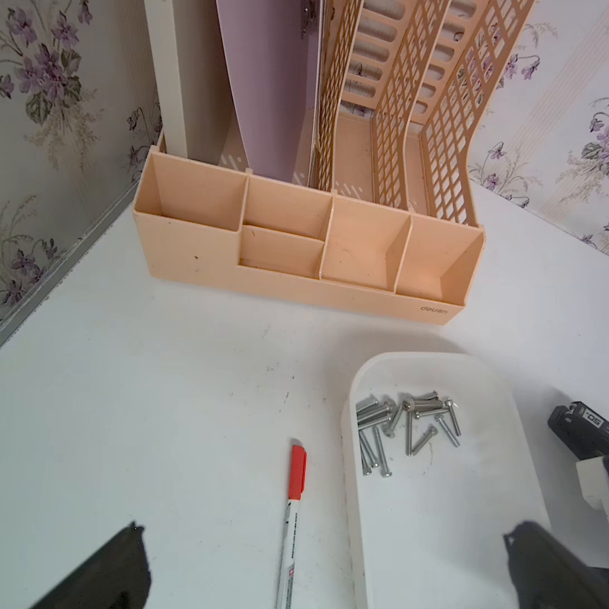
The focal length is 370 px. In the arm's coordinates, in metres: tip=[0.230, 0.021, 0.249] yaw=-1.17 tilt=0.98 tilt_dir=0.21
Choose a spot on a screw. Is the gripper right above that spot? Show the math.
Screw: pixel (385, 469)
Spot straight below the gripper: (252, 539)
Gap right in the picture ≈ 0.118 m
Gap up in the picture ≈ 0.054 m
Picture right, in the arm's axes = (cos(yaw), sin(yaw)) = (cos(-1.17), sin(-1.17)) = (0.390, -0.921)
Picture up, in the arm's axes = (-sin(yaw), cos(yaw)) = (0.921, 0.390)
Move = gap right × picture right + gap up × picture up = 0.118 × (0.390, -0.921) + 0.054 × (0.921, 0.390) = (0.096, -0.088) m
Goal = tip + move = (0.230, 0.021) + (0.096, -0.088) = (0.326, -0.067) m
Length of the move = √(0.096² + (-0.088)²) = 0.130 m
Lined up (within 0.02 m)? 0.130 ≥ 0.02, so no
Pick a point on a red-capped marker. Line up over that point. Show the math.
Red-capped marker: pixel (296, 485)
Spot straight below the gripper: (252, 539)
Gap right in the picture ≈ 0.033 m
Gap up in the picture ≈ 0.038 m
Picture right, in the arm's axes = (cos(yaw), sin(yaw)) = (cos(-1.17), sin(-1.17)) = (0.390, -0.921)
Picture up, in the arm's axes = (-sin(yaw), cos(yaw)) = (0.921, 0.390)
Move = gap right × picture right + gap up × picture up = 0.033 × (0.390, -0.921) + 0.038 × (0.921, 0.390) = (0.048, -0.016) m
Goal = tip + move = (0.230, 0.021) + (0.048, -0.016) = (0.278, 0.005) m
Length of the move = √(0.048² + (-0.016)²) = 0.051 m
Lined up to begin with (within 0.02 m)? 0.051 ≥ 0.02, so no
